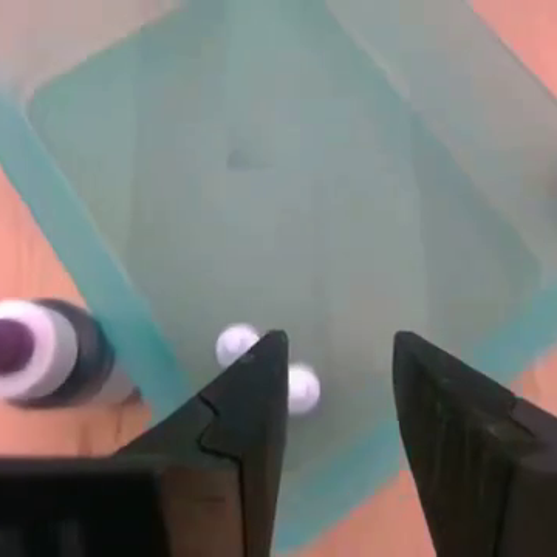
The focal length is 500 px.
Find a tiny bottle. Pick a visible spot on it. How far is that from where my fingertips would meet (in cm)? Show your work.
Where the fingertips would meet: at (347, 362), depth ~ 10.9 cm
Tiny bottle: at (30, 350), depth ~ 13.4 cm
Ahead = object depth - fingertip depth = 13.4 - 10.9 = 2.5 cm
Right of the fingertips ~ -8.3 cm
Down from the fingertips ~ 0.1 cm
Total distance = sqrt(ahead**2 + right**2 + down**2) = sqrt(2.5**2 + (-8.3)**2 + 0.1**2) = 8.7 cm
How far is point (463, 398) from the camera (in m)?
0.075
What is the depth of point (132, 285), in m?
0.234
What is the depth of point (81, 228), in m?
0.240
